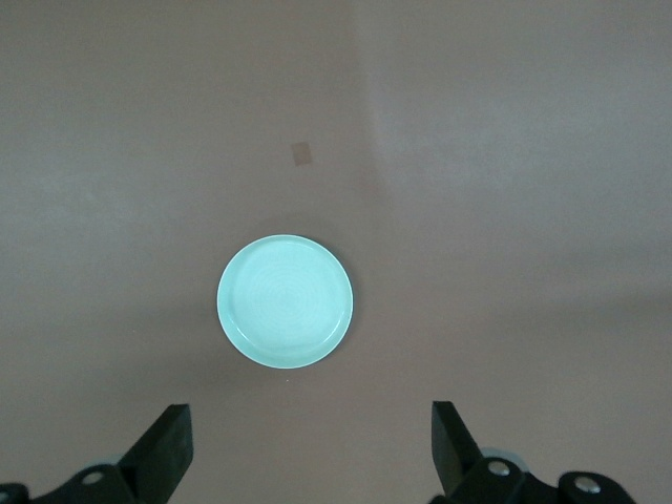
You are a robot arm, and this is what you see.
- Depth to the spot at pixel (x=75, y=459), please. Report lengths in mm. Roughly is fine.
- roughly 595 millimetres
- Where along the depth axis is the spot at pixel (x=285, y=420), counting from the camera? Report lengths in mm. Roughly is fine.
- roughly 588 millimetres
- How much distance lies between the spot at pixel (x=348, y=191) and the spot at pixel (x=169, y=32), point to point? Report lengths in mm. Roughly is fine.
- roughly 318 millimetres
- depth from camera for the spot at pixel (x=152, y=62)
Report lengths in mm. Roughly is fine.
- roughly 540 millimetres
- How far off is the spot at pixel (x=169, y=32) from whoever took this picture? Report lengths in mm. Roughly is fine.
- roughly 536 millimetres
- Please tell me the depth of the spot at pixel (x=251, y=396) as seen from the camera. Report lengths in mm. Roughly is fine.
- roughly 585 millimetres
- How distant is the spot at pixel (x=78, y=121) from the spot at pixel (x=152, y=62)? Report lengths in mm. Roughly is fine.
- roughly 130 millimetres
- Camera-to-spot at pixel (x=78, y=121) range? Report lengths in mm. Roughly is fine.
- roughly 548 millimetres
